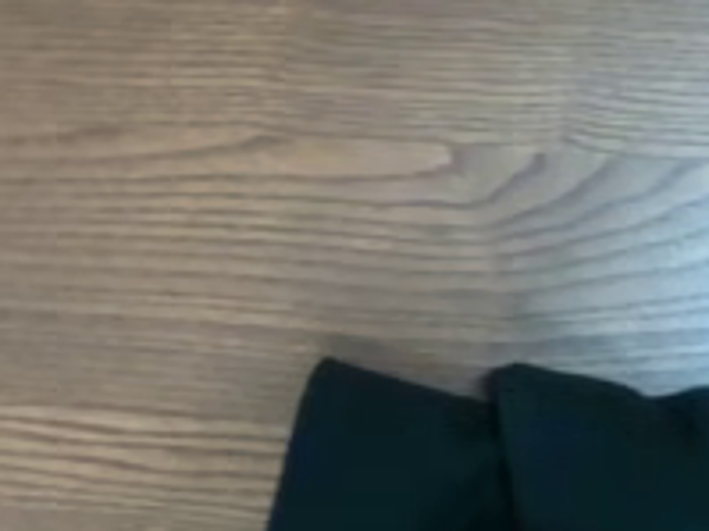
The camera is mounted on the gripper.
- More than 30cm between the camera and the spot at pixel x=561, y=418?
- Yes.
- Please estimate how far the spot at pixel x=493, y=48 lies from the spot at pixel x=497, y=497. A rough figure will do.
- ~19cm.
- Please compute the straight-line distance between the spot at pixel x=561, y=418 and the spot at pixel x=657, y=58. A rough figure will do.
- ~16cm.
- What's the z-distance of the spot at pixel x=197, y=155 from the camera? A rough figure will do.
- ~52cm.
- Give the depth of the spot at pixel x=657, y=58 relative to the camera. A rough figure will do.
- ~48cm.
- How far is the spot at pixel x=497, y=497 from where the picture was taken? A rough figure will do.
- ~45cm.
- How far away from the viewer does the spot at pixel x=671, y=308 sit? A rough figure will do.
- ~46cm.
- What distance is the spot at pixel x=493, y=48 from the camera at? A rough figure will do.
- ~49cm.
